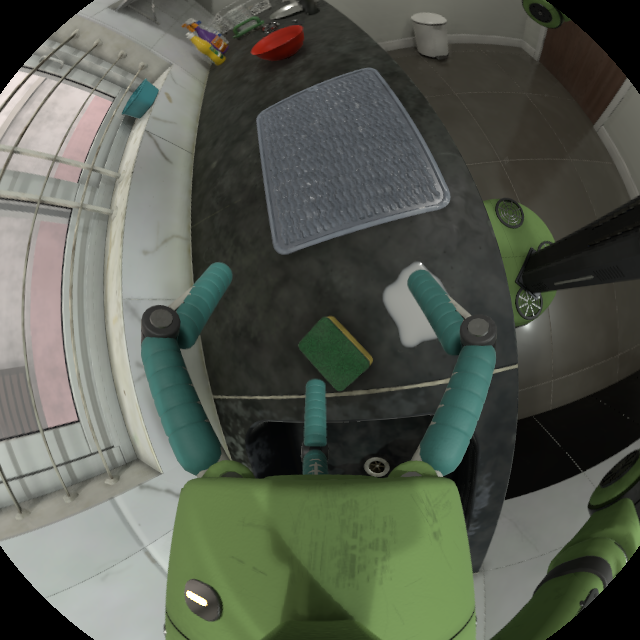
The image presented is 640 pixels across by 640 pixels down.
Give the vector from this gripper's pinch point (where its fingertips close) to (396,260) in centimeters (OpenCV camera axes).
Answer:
(11.0, -8.5, 18.8)

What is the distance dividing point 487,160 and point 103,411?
1.791m

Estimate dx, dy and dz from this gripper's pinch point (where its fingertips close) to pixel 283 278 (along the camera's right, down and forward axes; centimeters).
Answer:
(-6.0, -7.0, 25.9)

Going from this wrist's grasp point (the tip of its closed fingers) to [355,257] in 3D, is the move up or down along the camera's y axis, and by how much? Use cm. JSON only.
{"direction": "up", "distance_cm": 9.3}

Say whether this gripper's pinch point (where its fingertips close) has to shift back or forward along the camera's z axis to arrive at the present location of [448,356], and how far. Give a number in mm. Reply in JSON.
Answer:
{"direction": "forward", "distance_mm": 165}

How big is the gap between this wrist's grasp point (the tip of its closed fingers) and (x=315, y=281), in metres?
0.244

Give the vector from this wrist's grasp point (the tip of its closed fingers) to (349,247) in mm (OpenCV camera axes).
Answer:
(45, -110, 213)

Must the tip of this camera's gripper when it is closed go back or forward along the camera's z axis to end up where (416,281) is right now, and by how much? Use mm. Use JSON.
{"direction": "back", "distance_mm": 27}

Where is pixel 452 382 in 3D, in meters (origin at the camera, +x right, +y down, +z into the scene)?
(0.041, 0.019, 0.063)

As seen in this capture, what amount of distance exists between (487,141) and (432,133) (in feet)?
3.829

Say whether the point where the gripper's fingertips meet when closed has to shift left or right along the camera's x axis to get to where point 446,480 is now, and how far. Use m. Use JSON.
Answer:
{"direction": "right", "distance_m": 0.029}

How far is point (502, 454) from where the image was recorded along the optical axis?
0.837ft

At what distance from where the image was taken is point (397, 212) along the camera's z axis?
1.018 feet

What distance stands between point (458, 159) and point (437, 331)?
14.16 inches

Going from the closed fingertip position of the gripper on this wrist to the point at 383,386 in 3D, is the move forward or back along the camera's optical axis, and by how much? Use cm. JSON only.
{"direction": "forward", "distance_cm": 20.2}

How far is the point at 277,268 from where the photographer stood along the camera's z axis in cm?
39.3

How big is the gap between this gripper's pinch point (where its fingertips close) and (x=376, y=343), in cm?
22.3

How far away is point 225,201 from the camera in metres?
0.440

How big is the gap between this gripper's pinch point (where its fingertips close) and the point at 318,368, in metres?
0.217

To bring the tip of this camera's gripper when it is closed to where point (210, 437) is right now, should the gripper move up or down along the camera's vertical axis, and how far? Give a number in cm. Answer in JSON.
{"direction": "down", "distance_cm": 3.1}
